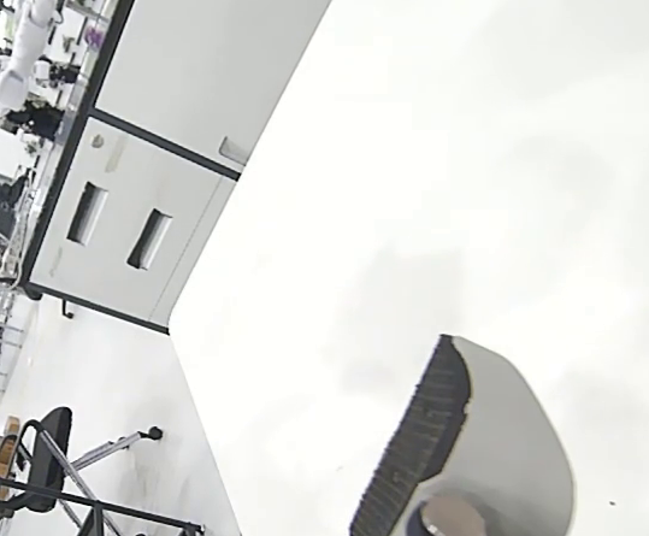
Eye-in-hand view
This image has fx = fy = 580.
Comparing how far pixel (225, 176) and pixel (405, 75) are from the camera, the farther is pixel (225, 176).
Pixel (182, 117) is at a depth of 1040mm.
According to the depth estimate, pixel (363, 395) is 475mm from the camera.
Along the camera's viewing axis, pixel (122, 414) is 2703mm out.
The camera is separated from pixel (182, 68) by 1006mm.
